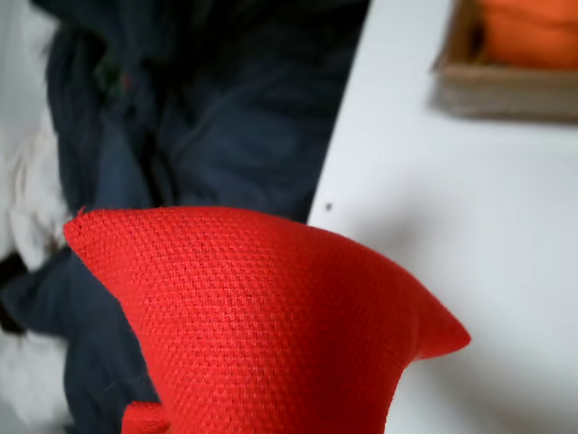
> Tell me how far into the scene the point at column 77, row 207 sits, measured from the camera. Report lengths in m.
Approximately 0.759 metres.
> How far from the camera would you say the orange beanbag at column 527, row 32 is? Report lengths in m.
Close to 0.154 metres.
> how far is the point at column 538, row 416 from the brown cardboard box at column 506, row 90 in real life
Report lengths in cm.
They're about 23.2 centimetres apart.
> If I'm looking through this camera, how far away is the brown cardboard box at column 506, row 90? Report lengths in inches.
Approximately 7.6 inches.
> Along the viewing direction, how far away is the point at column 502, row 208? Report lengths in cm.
Roughly 24.6 centimetres from the viewpoint.
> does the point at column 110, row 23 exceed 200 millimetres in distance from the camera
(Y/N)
Y
